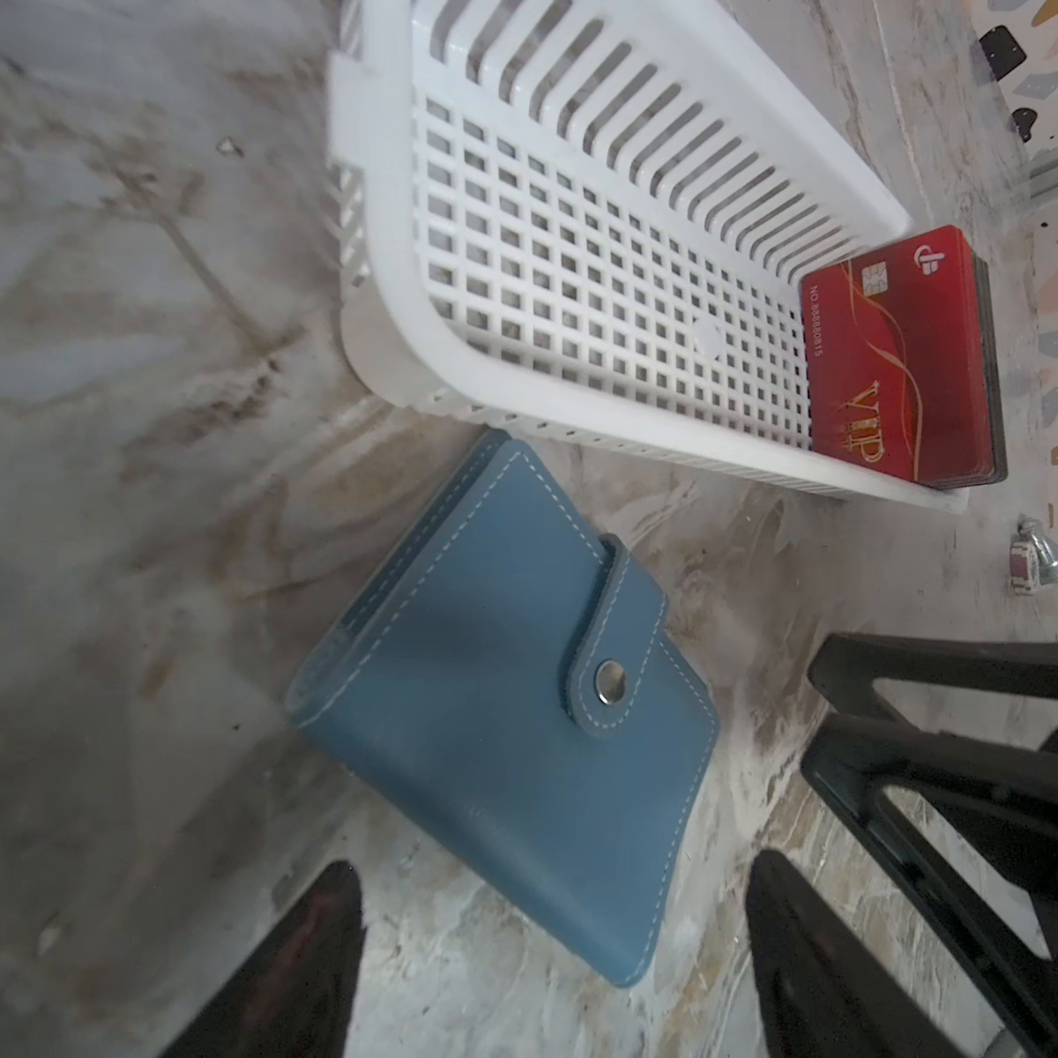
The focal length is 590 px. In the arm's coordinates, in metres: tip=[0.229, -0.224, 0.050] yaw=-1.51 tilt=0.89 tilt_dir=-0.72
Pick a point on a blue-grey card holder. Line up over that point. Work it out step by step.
Blue-grey card holder: pixel (461, 692)
Spot straight below the gripper: (457, 854)
Offset right in the image ≈ -0.001 m
Offset up in the image ≈ 0.028 m
Image right, in the arm's axes = (cos(yaw), sin(yaw)) = (cos(-1.51), sin(-1.51)) = (0.061, -0.998)
Image up, in the arm's axes = (-sin(yaw), cos(yaw)) = (0.998, 0.061)
Move = offset right × image right + offset up × image up = -0.001 × (0.061, -0.998) + 0.028 × (0.998, 0.061) = (0.028, 0.003) m
Target = tip + move = (0.229, -0.224) + (0.028, 0.003) = (0.257, -0.221) m
Length of the move = √(0.028² + 0.003²) = 0.028 m
Already lined up (within 0.02 m)? 0.028 ≥ 0.02, so no
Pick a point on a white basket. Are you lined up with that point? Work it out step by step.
White basket: pixel (596, 182)
Spot straight below the gripper: (457, 854)
Offset right in the image ≈ 0.049 m
Offset up in the image ≈ 0.160 m
Image right, in the arm's axes = (cos(yaw), sin(yaw)) = (cos(-1.51), sin(-1.51)) = (0.061, -0.998)
Image up, in the arm's axes = (-sin(yaw), cos(yaw)) = (0.998, 0.061)
Move = offset right × image right + offset up × image up = 0.049 × (0.061, -0.998) + 0.160 × (0.998, 0.061) = (0.163, -0.039) m
Target = tip + move = (0.229, -0.224) + (0.163, -0.039) = (0.392, -0.263) m
Length of the move = √(0.163² + (-0.039)²) = 0.168 m
Lined up (within 0.02 m)? 0.168 ≥ 0.02, so no
